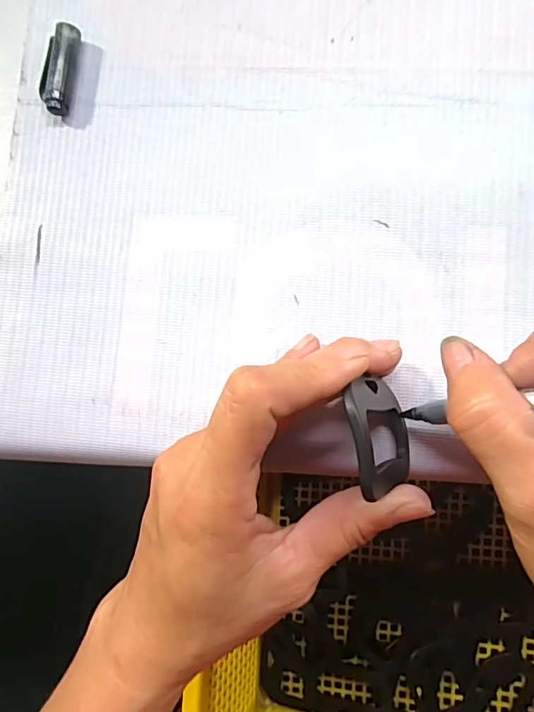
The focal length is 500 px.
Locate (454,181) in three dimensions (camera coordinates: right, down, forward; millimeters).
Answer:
(79, -74, 211)

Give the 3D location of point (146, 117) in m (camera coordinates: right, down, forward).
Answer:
(-0.055, -0.109, 0.229)

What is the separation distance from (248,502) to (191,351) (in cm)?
8.5

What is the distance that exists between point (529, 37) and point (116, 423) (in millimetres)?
243

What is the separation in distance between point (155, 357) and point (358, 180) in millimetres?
117

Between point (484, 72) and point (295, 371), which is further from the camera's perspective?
point (484, 72)

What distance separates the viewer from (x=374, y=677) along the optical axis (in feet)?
1.19

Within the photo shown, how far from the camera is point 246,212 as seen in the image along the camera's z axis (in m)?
0.22

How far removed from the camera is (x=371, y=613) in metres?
0.36

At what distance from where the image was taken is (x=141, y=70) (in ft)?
0.76

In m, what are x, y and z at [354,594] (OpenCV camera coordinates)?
(0.064, 0.174, 0.364)

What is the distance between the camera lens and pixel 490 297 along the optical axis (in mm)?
206

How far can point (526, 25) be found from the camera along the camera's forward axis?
8.47 inches

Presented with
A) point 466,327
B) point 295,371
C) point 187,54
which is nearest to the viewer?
point 295,371

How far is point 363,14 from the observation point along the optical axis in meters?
0.22

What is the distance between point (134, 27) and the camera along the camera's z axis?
235mm

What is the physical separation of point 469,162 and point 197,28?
5.42 inches

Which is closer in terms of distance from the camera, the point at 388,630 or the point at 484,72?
the point at 484,72

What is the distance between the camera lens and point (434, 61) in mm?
217

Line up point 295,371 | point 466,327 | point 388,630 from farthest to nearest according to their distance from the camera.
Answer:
1. point 388,630
2. point 466,327
3. point 295,371

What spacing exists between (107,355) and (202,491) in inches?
3.83

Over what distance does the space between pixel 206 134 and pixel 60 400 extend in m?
0.14

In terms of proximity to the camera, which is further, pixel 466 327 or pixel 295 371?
pixel 466 327
